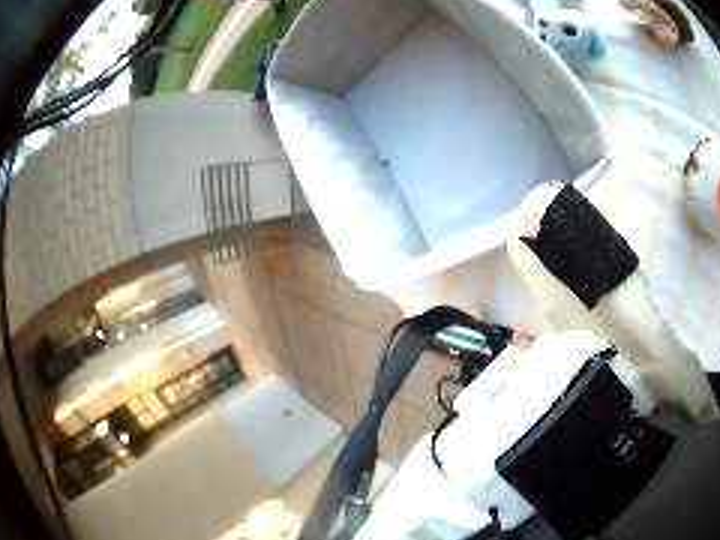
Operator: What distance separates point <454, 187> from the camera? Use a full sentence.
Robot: The distance between the lens and point <454, 187> is 277 mm.
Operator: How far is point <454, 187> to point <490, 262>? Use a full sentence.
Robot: Measured in 3D, the distance from point <454, 187> to point <490, 262> is 112 mm.
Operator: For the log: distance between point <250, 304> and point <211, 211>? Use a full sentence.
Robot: As the crow flies, point <250, 304> to point <211, 211> is 2892 mm.
